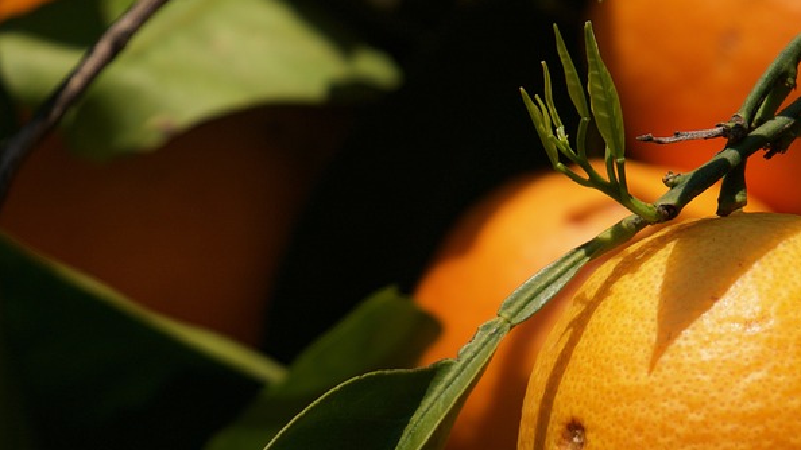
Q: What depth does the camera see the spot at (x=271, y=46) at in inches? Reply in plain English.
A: It's 20.0in away.
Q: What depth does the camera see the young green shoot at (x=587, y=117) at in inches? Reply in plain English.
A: It's 14.6in away.
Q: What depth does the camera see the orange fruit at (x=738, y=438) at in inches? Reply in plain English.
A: It's 13.6in away.
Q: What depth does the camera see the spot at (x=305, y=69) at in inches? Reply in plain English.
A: It's 19.8in away.
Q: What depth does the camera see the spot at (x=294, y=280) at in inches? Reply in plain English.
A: It's 19.6in away.
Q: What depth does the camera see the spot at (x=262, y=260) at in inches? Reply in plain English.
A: It's 20.0in away.
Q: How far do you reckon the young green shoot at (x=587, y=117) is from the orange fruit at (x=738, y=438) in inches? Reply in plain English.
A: They're about 2.3in apart.
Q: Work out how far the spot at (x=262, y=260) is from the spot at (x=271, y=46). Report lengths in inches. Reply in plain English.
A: My estimate is 1.8in.
